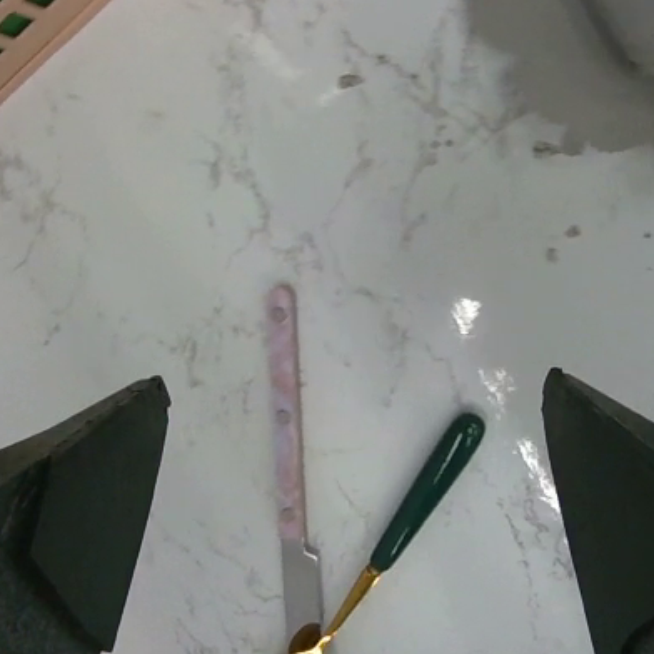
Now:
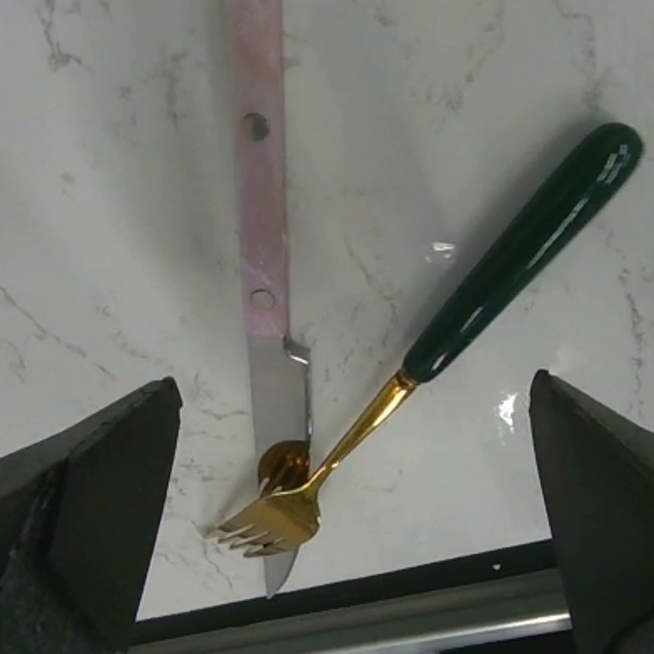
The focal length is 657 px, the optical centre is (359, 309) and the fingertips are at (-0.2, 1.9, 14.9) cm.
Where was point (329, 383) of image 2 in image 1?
[332, 575]
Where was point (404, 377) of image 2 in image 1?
[372, 568]
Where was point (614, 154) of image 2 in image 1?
[466, 429]
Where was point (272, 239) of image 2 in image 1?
[293, 477]
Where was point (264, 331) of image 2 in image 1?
[290, 535]
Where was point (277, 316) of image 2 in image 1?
[297, 524]
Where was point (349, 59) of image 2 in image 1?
[331, 382]
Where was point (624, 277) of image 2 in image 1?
[501, 503]
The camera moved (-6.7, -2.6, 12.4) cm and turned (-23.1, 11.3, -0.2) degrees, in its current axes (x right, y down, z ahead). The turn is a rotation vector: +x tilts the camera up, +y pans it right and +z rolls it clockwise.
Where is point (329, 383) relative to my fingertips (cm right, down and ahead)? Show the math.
Same point in image 1: (332, 575)
Lens distortion: small
Without the rotation = (332, 575) rotated by (23.1, -11.3, 0.2) degrees = (204, 299)
Shift in x = 204 - 329 = -125 px
Pixels from centre = 204 - 359 = -155 px
Depth = (focal length * move right - pixels from centre * move ahead) / shift = (657 * (-6.7) - (-155) * 12.4) / (-125) = (-4401.9 - (-1922)) / (-125) = -2479.9 / (-125) = 19.8 cm
Right of the camera = (x - centre x) * depth / focal length = (329 - 359) * 19.8 / 657 = -0.9 cm
Down from the camera = (y - centre y) * depth / focal length = (383 - 309) * 19.8 / 657 = 2.2 cm
Offset = (right, down, depth) - fingertips = (-0.9, 2.2, 19.8) - (-0.2, 1.9, 14.9) = (-0.7, 0.3, 4.9) cm
Between the fingers? no
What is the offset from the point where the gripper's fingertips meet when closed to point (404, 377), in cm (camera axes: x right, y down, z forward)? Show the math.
Same point in image 1: (372, 568)
Lens distortion: small
Without the rotation = (372, 568) rotated by (23.1, -11.3, 0.2) degrees = (243, 292)
Shift in x = 243 - 404 = -161 px
Pixels from centre = 243 - 359 = -116 px
Depth = (focal length * move right - pixels from centre * move ahead) / shift = (657 * (-6.7) - (-116) * 12.4) / (-161) = (-4401.9 - (-1438.4)) / (-161) = -2963.5 / (-161) = 18.4 cm
Right of the camera = (x - centre x) * depth / focal length = (404 - 359) * 18.4 / 657 = 1.3 cm
Down from the camera = (y - centre y) * depth / focal length = (377 - 309) * 18.4 / 657 = 1.9 cm
Offset = (right, down, depth) - fingertips = (1.3, 1.9, 18.4) - (-0.2, 1.9, 14.9) = (1.5, 0.0, 3.5) cm
Between the fingers? no
